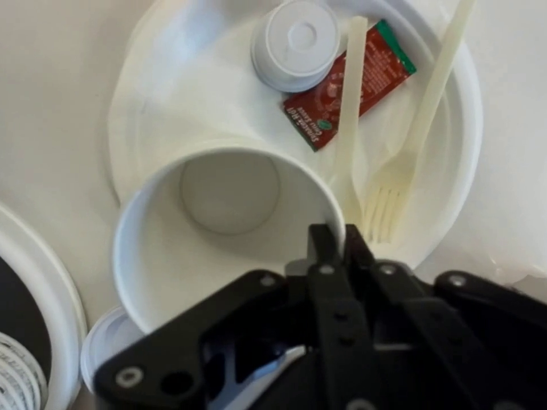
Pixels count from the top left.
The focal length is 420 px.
Give the pixel coordinates of a cream plastic fork. (Use null if it's out of view.)
Answer:
column 421, row 122
Measure the spot at pixel column 167, row 96 to the spot at pixel column 75, row 77, straight line.
Answer:
2 inches
For this image, determine the depth of the red sauce packet at column 381, row 70. (Use null if it's out of view.)
Answer:
10 inches
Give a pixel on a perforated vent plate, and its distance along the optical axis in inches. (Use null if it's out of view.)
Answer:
null
The spot at pixel column 215, row 69 closer than 5 inches to the lens? True or false?
Answer:
false
